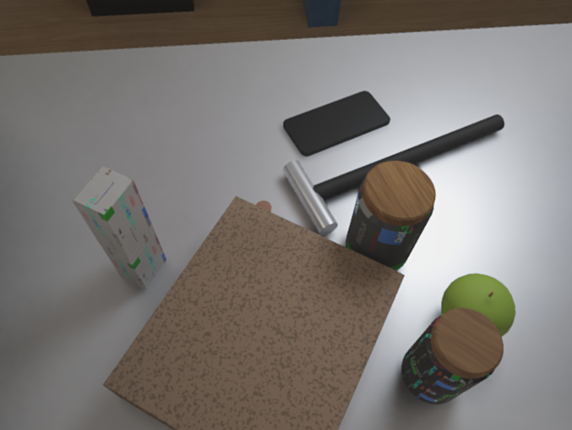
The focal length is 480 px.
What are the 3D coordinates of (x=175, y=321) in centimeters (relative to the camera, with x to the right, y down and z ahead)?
(-11.7, 11.2, 50.7)

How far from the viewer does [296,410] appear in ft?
1.523

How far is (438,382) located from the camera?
1.498 feet

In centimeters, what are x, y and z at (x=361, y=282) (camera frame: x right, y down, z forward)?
(8.3, 7.5, 53.6)

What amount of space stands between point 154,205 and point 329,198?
236 millimetres

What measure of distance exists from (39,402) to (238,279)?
0.816ft

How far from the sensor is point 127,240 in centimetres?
49.5

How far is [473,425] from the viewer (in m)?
0.515

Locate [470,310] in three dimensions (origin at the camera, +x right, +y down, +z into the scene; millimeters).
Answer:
(172, 89, 450)

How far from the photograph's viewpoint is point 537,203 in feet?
2.187

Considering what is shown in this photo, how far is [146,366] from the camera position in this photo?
48.2cm

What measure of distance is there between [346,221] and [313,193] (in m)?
0.058

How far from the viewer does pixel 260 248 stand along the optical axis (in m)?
0.555

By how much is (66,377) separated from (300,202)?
1.149ft

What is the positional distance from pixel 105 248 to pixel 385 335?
0.332m

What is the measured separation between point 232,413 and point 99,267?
260mm

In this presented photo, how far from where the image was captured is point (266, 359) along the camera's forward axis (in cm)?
48.9

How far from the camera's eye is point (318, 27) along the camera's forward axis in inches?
85.46
